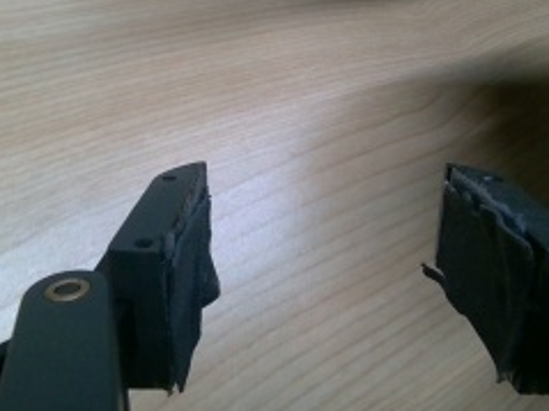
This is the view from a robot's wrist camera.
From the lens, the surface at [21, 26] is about 16.6 cm away.
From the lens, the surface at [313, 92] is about 19.0 cm away.
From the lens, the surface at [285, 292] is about 15.7 cm away.
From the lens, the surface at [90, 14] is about 17.5 cm away.
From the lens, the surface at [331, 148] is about 18.3 cm away.
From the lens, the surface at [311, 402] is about 14.7 cm away.
